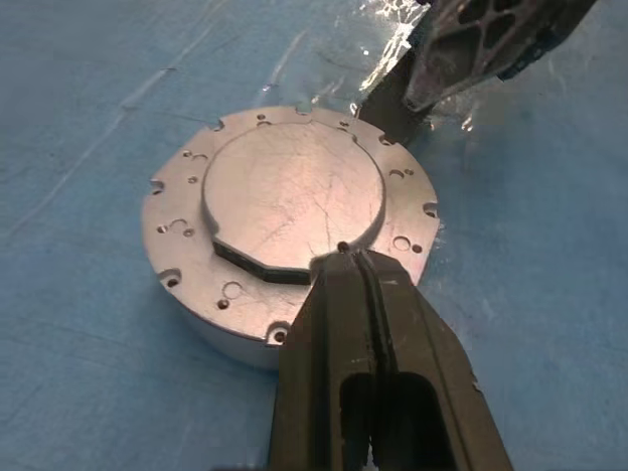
The distance between the lens and point 401,431 is 6.2 cm.
The distance between the lens and point 432,66 is 13.2 cm.
The distance between the lens and point 221,402 is 12.3 cm.
The distance between the lens and point 585,226 is 16.2 cm.
The distance between the lens and point 136,436 is 11.8 cm.
The distance between the lens and point 121,301 is 14.2 cm.
